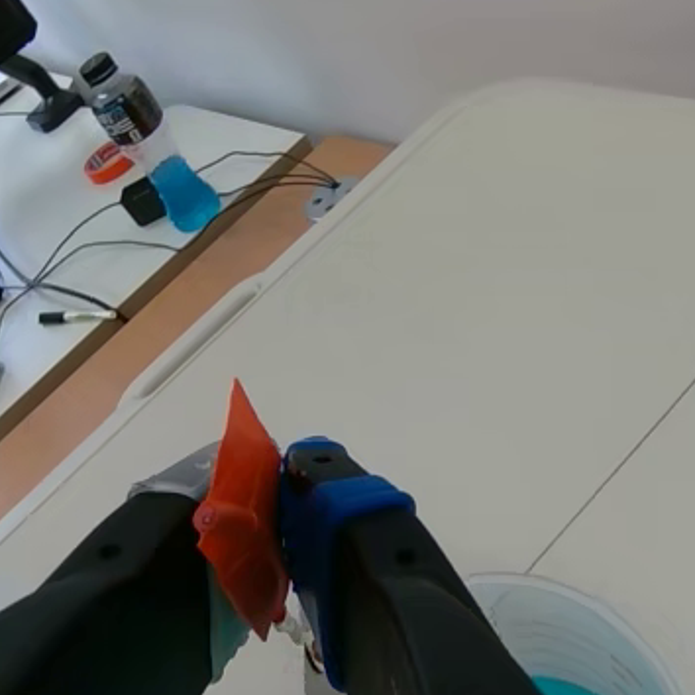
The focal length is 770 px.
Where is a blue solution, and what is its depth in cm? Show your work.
Position in the image: (189, 197)
Edge pixels: (155, 168), (207, 221)
Span in pixels = √((207 − 155)² + (221 − 168)²) = 74 px
Real span ≈ 8.8 cm
Depth = focal length × real span / span in pixels = 770 × 8.8 / 74 = 91.6 cm
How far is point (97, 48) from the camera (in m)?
1.35
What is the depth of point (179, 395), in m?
0.45
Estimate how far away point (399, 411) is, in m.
0.38
